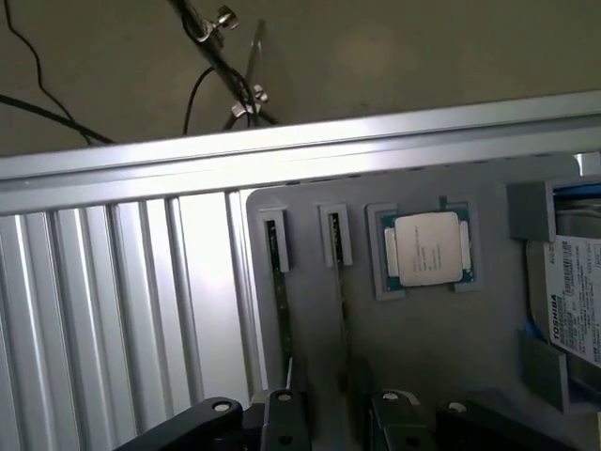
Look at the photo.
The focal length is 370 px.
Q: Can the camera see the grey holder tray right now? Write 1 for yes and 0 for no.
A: 1
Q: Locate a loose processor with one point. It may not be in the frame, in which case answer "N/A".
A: (427, 249)
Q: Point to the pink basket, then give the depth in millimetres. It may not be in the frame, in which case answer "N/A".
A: N/A
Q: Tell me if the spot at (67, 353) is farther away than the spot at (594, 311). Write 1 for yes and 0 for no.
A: 1
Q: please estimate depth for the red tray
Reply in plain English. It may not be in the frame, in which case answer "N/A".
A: N/A
